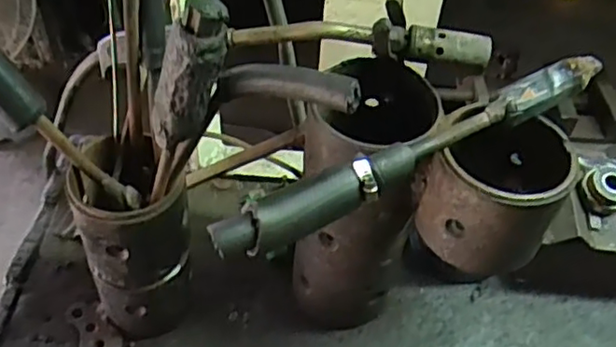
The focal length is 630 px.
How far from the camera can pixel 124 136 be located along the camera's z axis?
0.454m

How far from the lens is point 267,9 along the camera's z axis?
0.543m

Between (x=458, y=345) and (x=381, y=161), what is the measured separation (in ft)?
0.865

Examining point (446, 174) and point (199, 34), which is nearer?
point (199, 34)

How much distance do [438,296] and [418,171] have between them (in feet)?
0.691

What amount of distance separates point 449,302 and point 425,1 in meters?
0.319

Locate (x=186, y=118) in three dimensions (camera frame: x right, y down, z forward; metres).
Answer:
(-0.071, -0.032, 0.368)

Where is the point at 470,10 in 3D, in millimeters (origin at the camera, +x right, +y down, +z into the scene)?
(680, -680, 2642)

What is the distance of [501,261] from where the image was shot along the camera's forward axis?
423 millimetres

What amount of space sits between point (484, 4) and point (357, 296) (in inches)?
92.15

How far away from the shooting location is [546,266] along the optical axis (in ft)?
2.369

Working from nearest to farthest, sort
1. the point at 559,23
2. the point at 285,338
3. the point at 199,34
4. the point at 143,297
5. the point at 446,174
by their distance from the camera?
the point at 199,34 → the point at 446,174 → the point at 143,297 → the point at 285,338 → the point at 559,23

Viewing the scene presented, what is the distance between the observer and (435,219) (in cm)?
41.8

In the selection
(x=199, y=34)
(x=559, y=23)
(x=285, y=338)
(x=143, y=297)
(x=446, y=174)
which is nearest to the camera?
(x=199, y=34)

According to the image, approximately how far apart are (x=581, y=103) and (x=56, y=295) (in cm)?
80.1

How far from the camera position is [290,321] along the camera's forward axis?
1.859ft

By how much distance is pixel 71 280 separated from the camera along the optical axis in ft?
1.888

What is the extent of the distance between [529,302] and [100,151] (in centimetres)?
40.7

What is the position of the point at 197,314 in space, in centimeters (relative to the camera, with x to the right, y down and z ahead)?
(-9.9, 12.6, 56.6)

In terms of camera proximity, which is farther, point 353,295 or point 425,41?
point 353,295

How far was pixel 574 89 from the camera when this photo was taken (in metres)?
0.415

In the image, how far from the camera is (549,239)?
0.554 metres
